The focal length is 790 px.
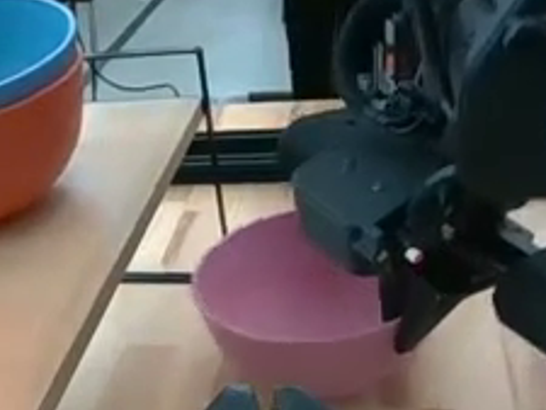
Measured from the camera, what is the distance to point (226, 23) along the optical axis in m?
3.483

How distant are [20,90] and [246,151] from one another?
418 mm

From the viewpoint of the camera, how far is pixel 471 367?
49.4 cm

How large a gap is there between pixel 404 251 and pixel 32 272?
6.70 inches

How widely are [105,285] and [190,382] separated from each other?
0.171 metres

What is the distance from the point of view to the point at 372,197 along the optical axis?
1.071ft

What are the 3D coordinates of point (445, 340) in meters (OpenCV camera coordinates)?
(0.111, 0.089, 0.518)

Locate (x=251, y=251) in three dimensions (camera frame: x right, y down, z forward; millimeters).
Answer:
(-15, 30, 510)

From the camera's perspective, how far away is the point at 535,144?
0.868 ft

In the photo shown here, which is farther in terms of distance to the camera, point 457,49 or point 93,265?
point 93,265

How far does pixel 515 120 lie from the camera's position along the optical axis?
10.27 inches

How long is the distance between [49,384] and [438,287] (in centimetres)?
18.3

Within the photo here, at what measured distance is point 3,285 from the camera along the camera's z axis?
1.166ft

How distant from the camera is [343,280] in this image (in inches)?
20.71

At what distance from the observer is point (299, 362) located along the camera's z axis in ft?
1.413

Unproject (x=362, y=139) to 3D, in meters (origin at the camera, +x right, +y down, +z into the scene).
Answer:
(0.039, -0.028, 0.363)

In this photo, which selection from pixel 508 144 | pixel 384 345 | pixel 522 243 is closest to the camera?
pixel 508 144

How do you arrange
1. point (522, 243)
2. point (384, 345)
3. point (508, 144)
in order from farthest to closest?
point (384, 345) → point (522, 243) → point (508, 144)

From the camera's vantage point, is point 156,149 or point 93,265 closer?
point 93,265

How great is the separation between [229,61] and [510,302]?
2805 mm

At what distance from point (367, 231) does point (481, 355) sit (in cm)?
22.7

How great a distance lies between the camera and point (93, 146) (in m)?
0.479

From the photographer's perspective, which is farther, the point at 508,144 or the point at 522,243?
the point at 522,243
